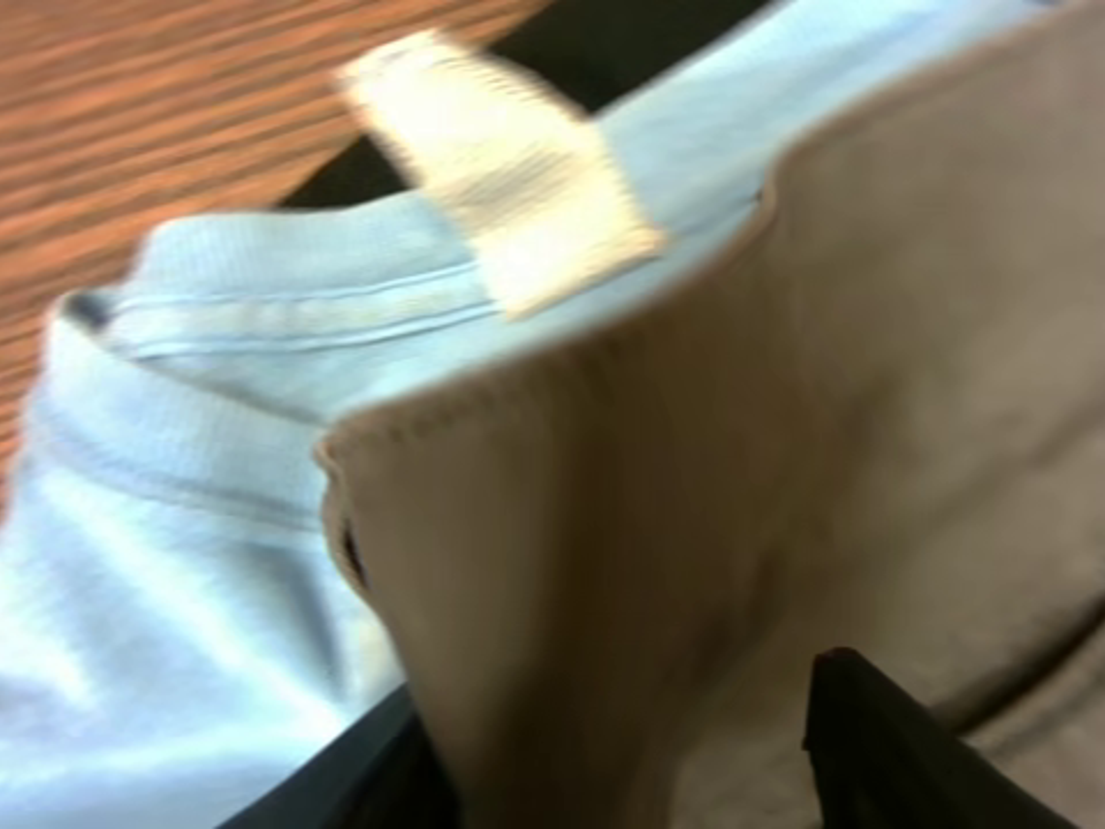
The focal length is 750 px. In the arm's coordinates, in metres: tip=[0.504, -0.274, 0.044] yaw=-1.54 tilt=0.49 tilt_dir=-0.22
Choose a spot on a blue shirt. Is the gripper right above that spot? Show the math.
Blue shirt: at (155, 655)
Going straight down, the gripper lands at: (623, 627)
Gap right in the image ≈ -0.071 m
Gap up in the image ≈ -0.001 m
Image right, in the arm's axes = (cos(yaw), sin(yaw)) = (cos(-1.54), sin(-1.54)) = (0.031, -1.000)
Image up, in the arm's axes = (-sin(yaw), cos(yaw)) = (1.000, 0.031)
Move = gap right × image right + gap up × image up = -0.071 × (0.031, -1.000) + (-0.001) × (1.000, 0.031) = (-0.003, 0.071) m
Target = tip + move = (0.504, -0.274) + (-0.003, 0.071) = (0.501, -0.203) m
Length of the move = √((-0.003)² + 0.071²) = 0.071 m
Lined up (within 0.02 m)? 0.071 ≥ 0.02, so no
